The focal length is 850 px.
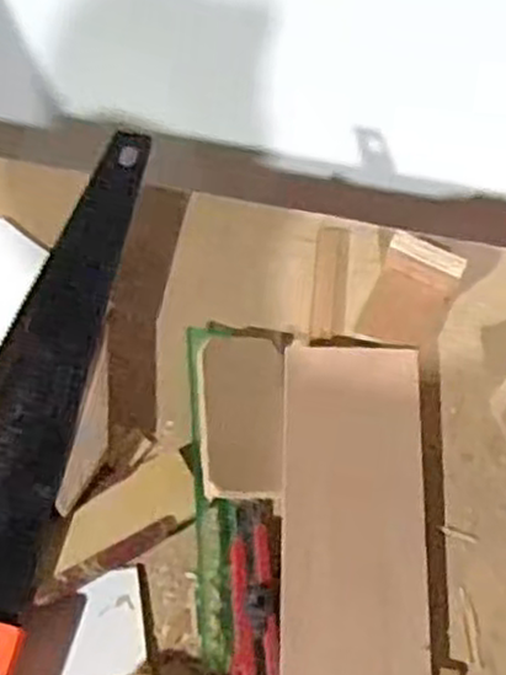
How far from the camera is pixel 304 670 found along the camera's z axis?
21.82 inches

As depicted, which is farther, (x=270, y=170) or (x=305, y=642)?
(x=270, y=170)

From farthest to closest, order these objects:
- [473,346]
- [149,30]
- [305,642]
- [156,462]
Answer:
[149,30], [473,346], [156,462], [305,642]

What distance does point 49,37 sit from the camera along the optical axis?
1045mm

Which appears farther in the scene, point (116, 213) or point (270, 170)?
point (270, 170)

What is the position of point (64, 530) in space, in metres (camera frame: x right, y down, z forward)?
(-0.131, 0.135, 0.589)

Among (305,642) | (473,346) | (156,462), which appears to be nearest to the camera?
(305,642)

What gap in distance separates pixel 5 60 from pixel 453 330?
0.68 meters

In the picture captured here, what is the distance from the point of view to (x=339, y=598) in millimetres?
566

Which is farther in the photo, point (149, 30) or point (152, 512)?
point (149, 30)

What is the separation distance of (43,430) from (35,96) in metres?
0.62

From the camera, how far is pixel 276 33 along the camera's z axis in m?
1.03

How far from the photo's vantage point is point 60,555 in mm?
583

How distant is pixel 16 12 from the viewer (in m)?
1.03

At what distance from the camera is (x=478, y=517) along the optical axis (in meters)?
0.63

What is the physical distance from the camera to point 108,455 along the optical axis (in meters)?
0.62

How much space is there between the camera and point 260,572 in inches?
23.24

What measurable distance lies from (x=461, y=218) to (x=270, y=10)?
34.4 cm

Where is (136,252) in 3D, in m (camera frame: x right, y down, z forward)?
(-0.093, -0.067, 0.685)

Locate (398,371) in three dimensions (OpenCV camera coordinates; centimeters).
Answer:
(10.9, 2.6, 62.9)

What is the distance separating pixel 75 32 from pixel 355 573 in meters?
0.76

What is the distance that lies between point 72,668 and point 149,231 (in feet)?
1.12

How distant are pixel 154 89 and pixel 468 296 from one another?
554 millimetres
